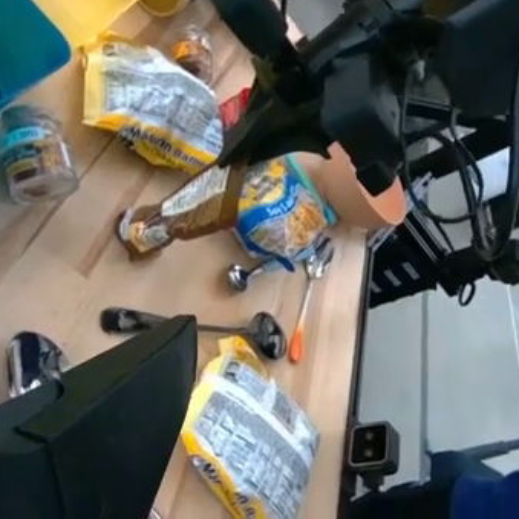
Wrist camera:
Operator: For the spice jar seen at (32, 149) to have a larger x coordinate than the ramen packet seen at (152, 103), which way must the x-axis increase across the image: left or right?
Robot: left
Operator: If the gripper visits the spice jar seen at (32, 149) and then comes home, is the homeward part of the trip rightward as seen from the wrist camera?
Robot: yes
